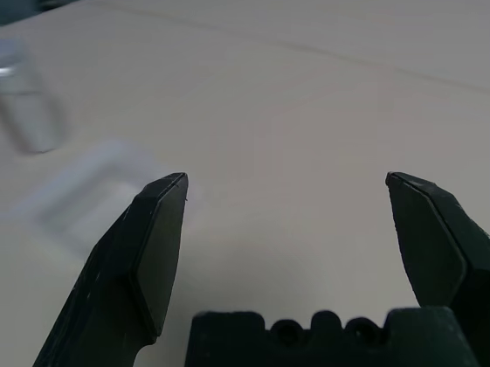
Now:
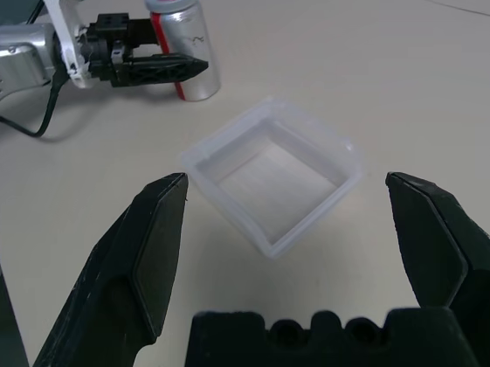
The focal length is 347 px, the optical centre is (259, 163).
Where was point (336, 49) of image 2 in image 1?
[180, 90]
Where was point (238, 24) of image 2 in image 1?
[85, 74]
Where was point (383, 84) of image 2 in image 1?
[221, 117]
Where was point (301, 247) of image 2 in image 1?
hidden
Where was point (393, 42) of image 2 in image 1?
[229, 80]
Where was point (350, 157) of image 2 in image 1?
[190, 185]
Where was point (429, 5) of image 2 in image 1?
[259, 47]
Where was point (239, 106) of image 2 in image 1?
[85, 153]
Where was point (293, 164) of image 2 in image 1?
hidden
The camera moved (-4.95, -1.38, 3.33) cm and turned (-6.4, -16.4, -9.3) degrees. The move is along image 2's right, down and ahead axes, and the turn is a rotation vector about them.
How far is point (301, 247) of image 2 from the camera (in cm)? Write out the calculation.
Match in image 1: hidden, so can't triangulate
Depth ≈ 25.9 cm
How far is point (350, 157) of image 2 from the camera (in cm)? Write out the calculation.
Match in image 1: (190, 185)
Lens distortion: small
With the camera's turn undone = (190, 185) rotated by (6.4, 16.4, 9.3) degrees = (291, 143)
Parallax in x = 291 − 350 = -59 px
Pixels from centre = 291 − 259 = 32 px
Depth = (focal length × move right − pixels from centre × move ahead) ÷ parallax = (347 × (-4.95) − 32 × 3.33) ÷ (-59) = (-1717.65 − 106.56) ÷ (-59) = -1824.21 ÷ (-59) = 30.9 cm
